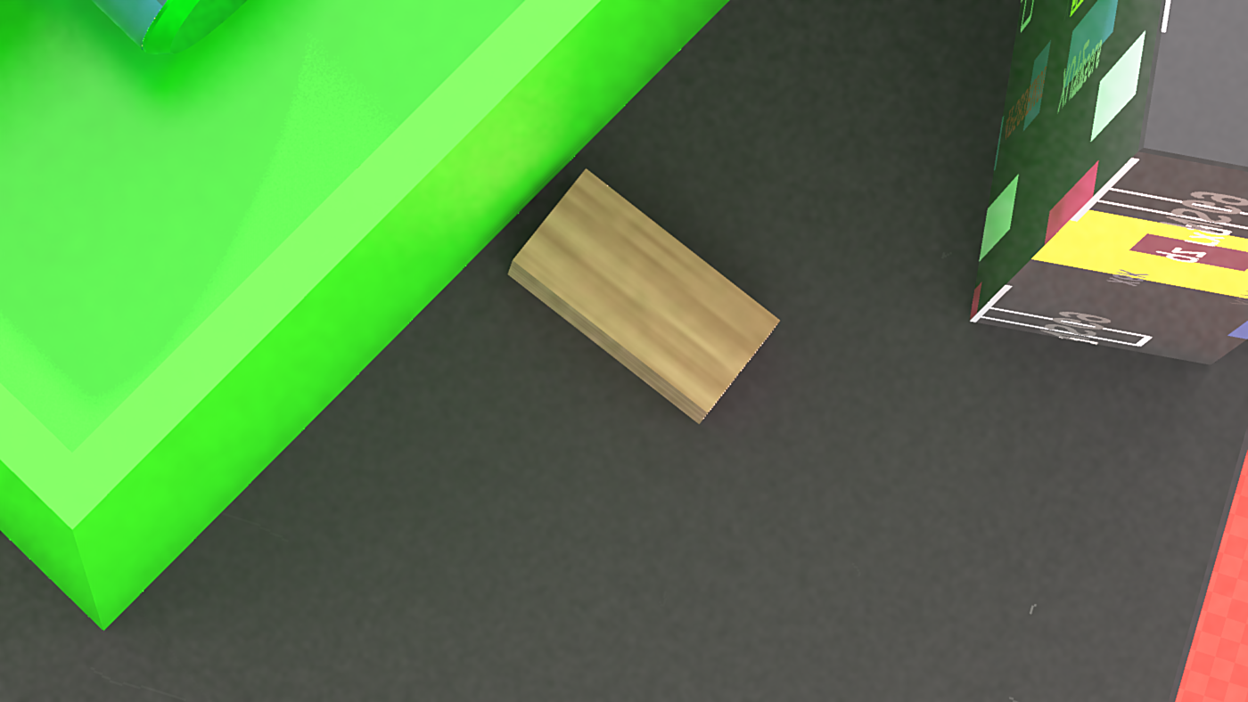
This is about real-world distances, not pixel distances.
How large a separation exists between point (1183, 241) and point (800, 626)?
0.170 metres

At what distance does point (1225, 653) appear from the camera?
208.9 cm

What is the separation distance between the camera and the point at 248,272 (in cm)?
114.7

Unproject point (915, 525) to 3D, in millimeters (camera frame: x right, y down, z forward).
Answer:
(69, 41, 1154)

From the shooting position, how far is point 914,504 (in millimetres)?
1154

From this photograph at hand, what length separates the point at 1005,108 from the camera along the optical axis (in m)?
1.167

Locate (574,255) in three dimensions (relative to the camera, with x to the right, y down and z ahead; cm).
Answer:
(-1.1, -2.2, 113.6)

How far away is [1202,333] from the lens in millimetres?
1125

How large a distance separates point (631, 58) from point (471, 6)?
0.087 meters

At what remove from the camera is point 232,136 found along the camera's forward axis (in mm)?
1151

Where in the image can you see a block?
(642, 296)

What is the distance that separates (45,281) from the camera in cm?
114.3

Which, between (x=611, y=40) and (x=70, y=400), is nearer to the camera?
(x=611, y=40)

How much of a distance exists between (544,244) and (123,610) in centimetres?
12.9

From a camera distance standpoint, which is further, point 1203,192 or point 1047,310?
point 1047,310

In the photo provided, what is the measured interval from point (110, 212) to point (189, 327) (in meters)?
0.033

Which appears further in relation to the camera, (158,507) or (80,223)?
(80,223)

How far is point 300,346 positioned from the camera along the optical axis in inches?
39.15
